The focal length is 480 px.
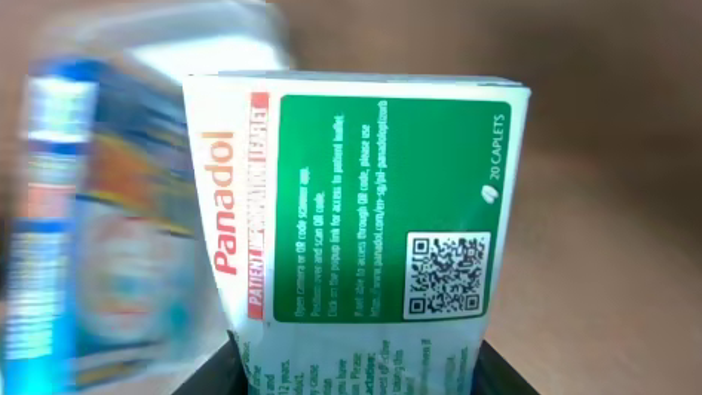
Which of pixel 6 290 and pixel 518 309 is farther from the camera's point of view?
pixel 6 290

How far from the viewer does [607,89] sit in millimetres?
297

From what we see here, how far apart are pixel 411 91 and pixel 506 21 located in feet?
0.956

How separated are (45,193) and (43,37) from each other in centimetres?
27.8

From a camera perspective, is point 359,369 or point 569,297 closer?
point 359,369

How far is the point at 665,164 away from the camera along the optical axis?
281 millimetres

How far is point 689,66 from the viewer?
0.944 feet

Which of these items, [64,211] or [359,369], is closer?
[359,369]

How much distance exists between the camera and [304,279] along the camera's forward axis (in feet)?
0.237

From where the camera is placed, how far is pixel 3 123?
413mm

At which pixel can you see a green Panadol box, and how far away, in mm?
(361, 199), 70 mm

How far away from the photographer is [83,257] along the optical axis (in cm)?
22.8

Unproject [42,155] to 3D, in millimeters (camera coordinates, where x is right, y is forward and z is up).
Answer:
(-144, 224, 20)

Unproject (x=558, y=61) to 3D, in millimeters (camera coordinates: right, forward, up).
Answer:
(134, 308, 88)

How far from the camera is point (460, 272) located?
7.2cm

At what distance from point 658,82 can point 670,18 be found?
0.141ft

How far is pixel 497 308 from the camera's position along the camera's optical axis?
0.945ft

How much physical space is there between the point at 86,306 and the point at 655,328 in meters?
0.298
